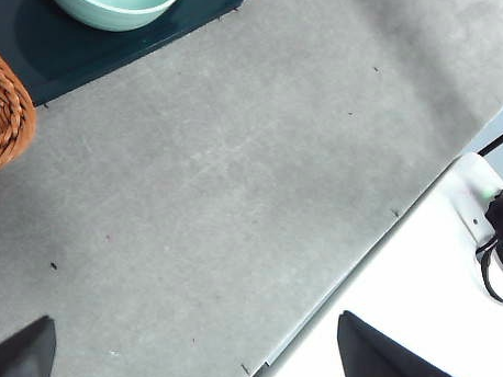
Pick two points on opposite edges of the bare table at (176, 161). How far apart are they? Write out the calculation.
Physical size ≈ 25.2 cm
Opposite edges: (106, 77), (304, 317)
Size in pixels = √((304 − 106)² + (317 − 77)²) = 311 px
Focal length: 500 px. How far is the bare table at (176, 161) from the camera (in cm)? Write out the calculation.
Distance from the camera = focal length × physical size / size in pixels = 500 × 25.2 / 311 = 40.5 cm
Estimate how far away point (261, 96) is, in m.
0.46
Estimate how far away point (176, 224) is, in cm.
38.6
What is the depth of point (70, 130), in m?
0.38
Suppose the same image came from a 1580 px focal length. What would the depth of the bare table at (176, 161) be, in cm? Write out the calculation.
Distance from the camera = focal length × physical size / size in pixels = 1580 × 25.2 / 311 = 128.0 cm
